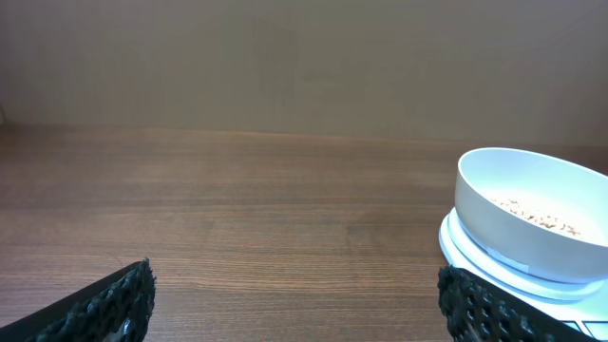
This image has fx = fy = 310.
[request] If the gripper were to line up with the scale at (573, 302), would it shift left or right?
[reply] Right, as far as I can tell.
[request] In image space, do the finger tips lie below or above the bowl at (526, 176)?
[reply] In the 2D image, the finger tips are below the bowl at (526, 176).
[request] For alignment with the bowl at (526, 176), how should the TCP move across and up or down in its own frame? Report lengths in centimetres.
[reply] It's 26.4 cm right and 9.2 cm down.
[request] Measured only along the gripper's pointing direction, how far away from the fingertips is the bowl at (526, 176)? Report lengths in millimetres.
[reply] Around 254 mm forward.
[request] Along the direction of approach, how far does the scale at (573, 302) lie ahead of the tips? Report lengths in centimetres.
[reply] Roughly 12.3 cm ahead of the tips.
